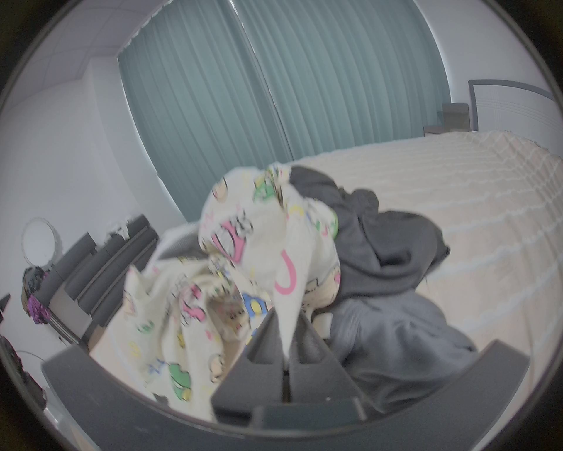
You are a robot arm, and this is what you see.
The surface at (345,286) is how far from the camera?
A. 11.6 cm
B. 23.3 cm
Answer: A
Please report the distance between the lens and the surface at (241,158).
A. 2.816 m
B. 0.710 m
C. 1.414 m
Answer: C
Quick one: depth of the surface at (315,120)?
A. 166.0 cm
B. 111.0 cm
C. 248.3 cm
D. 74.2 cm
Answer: B
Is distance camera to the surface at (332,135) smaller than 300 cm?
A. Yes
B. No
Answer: A
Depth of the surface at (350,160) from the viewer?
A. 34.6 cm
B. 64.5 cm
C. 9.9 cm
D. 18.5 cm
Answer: B
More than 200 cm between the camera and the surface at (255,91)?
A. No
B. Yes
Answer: A
